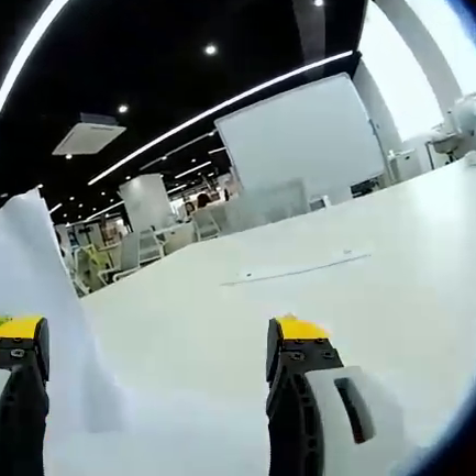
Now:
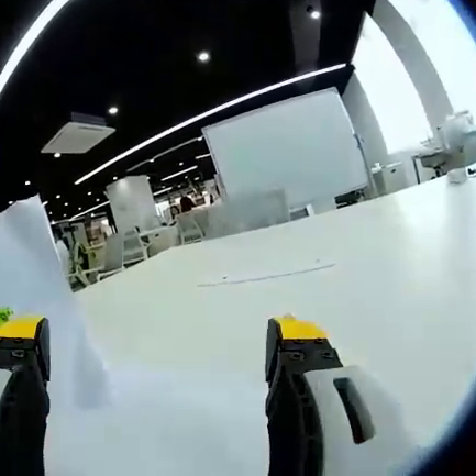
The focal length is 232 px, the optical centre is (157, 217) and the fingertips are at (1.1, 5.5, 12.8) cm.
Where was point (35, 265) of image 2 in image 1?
[37, 265]
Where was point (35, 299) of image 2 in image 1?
[37, 303]
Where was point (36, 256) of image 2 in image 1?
[38, 256]
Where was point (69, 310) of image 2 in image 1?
[73, 315]
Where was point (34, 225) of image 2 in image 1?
[34, 222]
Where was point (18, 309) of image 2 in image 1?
[17, 314]
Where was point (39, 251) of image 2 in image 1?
[40, 249]
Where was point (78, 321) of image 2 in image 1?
[85, 329]
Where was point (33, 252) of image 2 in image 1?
[34, 251]
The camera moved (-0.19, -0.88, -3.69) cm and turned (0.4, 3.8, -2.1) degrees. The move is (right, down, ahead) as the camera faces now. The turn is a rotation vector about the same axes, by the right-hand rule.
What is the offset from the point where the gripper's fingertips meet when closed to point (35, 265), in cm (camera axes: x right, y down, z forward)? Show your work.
Same point in image 1: (37, 265)
Lens distortion: noticeable, but triangulation still works here
Corrected for the turn = (37, 265) rotated by (-0.4, -3.8, 2.1) degrees = (15, 264)
Disparity in x = 15 - 35 = -20 px
Pixels from centre = 15 - 157 = -142 px
Depth = (focal length · move right - pixels from centre · move ahead) / disparity = (232 · (-0.19) - (-142) · (-3.69)) / (-20) = (-44.08 - 523.98) / (-20) = -568.06 / (-20) = 28.4 cm
Right of the camera ≈ -16.8 cm
Down from the camera ≈ 6.6 cm
Offset = (right, down, depth) - fingertips = (-16.8, 6.6, 28.4) - (1.1, 5.5, 12.8) = (-17.9, 1.1, 15.6) cm
If I closed now, would that point be between the fingertips? no
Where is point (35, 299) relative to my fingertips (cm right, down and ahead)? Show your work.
Same point in image 1: (37, 303)
Lens distortion: noticeable, but triangulation still works here
Corrected for the turn = (37, 303) rotated by (-0.4, -3.8, 2.1) degrees = (13, 303)
Disparity in x = 13 - 35 = -22 px
Pixels from centre = 13 - 157 = -144 px
Depth = (focal length · move right - pixels from centre · move ahead) / disparity = (232 · (-0.19) - (-144) · (-3.69)) / (-22) = (-44.08 - 531.36) / (-22) = -575.44 / (-22) = 26.2 cm
Right of the camera ≈ -16.1 cm
Down from the camera ≈ 10.8 cm
Offset = (right, down, depth) - fingertips = (-16.1, 10.8, 26.2) - (1.1, 5.5, 12.8) = (-17.2, 5.3, 13.4) cm
If I closed now, would that point be between the fingertips? no
